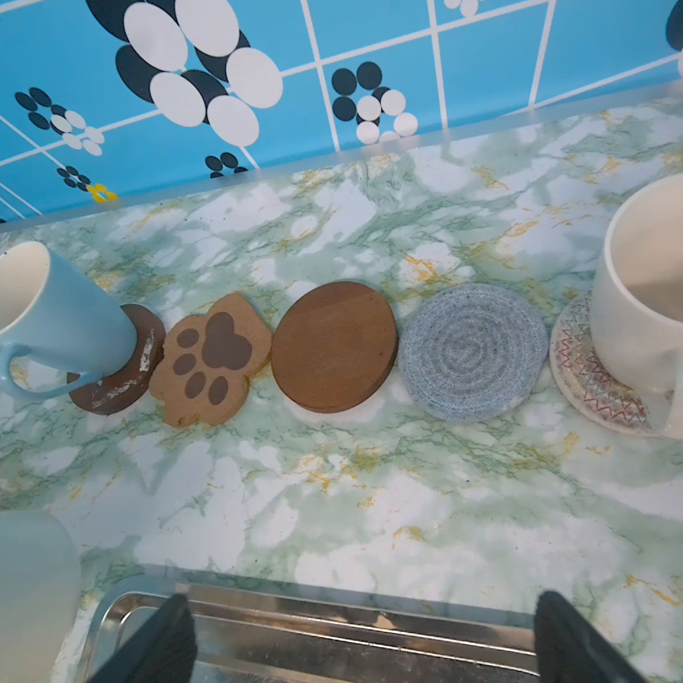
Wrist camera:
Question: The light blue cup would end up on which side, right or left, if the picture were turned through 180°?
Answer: right

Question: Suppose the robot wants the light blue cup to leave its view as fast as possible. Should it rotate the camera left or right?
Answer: right

